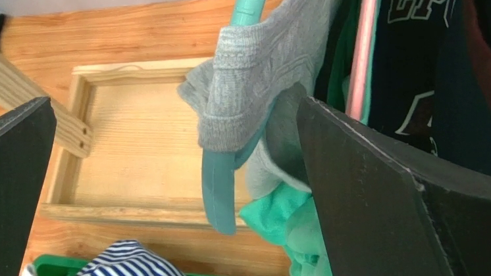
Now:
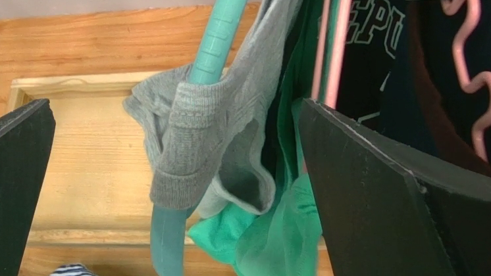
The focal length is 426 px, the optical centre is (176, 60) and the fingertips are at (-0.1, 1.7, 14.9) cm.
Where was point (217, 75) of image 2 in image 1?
[257, 16]
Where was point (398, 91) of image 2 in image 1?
[451, 57]
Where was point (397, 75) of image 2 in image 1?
[451, 41]
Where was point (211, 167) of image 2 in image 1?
[257, 112]
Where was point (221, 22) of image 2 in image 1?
out of view
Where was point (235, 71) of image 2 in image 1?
[276, 15]
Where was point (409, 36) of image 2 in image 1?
out of view
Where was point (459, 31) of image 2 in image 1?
out of view
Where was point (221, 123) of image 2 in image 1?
[265, 69]
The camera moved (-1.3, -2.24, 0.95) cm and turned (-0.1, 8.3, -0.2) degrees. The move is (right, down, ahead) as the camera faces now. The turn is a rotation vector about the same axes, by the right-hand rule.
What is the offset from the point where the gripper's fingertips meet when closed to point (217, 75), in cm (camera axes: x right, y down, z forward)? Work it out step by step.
Same point in image 1: (257, 16)
Lens distortion: small
Corrected for the turn = (257, 16) rotated by (0.1, -8.3, 0.2) degrees = (195, 16)
Shift in y = 16 - 75 = -59 px
Pixels from centre = 16 - 60 = -44 px
Depth = (focal length * move down - pixels from centre * move ahead) / shift = (426 * (-2.24) - (-44) * 0.95) / (-59) = (-954.24 - (-41.8)) / (-59) = -912.44 / (-59) = 15.5 cm
Right of the camera = (x - centre x) * depth / focal length = (217 - 176) * 15.5 / 426 = 1.5 cm
Down from the camera = (y - centre y) * depth / focal length = (75 - 60) * 15.5 / 426 = 0.5 cm
From the fingertips = (right, down, depth) - fingertips = (1.5, 0.5, 15.5) - (-0.1, 1.7, 14.9) = (1.6, -1.2, 0.6) cm
Between the fingers? maybe
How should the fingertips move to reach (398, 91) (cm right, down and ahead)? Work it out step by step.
Same point in image 1: (451, 57)
Lens distortion: small
Corrected for the turn = (451, 57) rotated by (0.1, -8.3, 0.2) degrees = (371, 57)
Shift in y = 57 - 91 = -34 px
Pixels from centre = 57 - 60 = -3 px
Depth = (focal length * move down - pixels from centre * move ahead) / shift = (426 * (-2.24) - (-3) * 0.95) / (-34) = (-954.24 - (-2.85)) / (-34) = -951.39 / (-34) = 28.0 cm
Right of the camera = (x - centre x) * depth / focal length = (398 - 176) * 28.0 / 426 = 14.6 cm
Down from the camera = (y - centre y) * depth / focal length = (91 - 60) * 28.0 / 426 = 2.0 cm
From the fingertips = (right, down, depth) - fingertips = (14.6, 2.0, 28.0) - (-0.1, 1.7, 14.9) = (14.7, 0.3, 13.1) cm
Between the fingers? no
